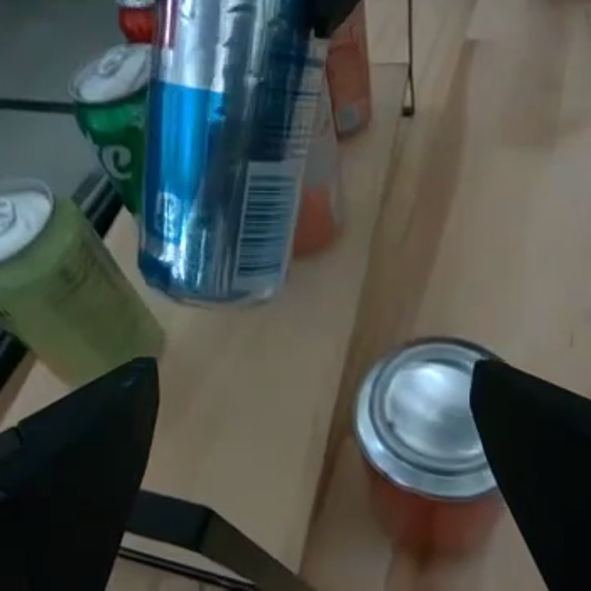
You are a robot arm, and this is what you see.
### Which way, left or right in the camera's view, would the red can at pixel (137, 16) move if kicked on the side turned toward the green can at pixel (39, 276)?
right

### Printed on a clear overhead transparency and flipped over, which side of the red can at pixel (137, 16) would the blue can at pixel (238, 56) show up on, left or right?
left

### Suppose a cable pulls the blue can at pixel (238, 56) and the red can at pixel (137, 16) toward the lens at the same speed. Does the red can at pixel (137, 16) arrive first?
no

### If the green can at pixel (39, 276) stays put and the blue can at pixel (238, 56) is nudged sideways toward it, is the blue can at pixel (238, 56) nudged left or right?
left

